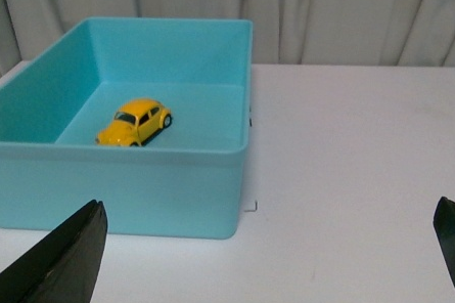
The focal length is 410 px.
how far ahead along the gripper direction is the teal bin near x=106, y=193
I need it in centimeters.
Around 18.1 cm forward.
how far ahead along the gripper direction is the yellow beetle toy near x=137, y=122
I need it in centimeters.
Around 32.4 cm forward.
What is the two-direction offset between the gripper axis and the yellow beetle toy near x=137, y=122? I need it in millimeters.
Go 111 mm to the left and 168 mm down.
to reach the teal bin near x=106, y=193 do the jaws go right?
No
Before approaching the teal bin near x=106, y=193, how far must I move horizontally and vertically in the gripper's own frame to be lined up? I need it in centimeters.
In the gripper's own frame, pointing the fingers straight at the teal bin near x=106, y=193 calls for a shift of 10.8 cm to the left and 15.2 cm down.
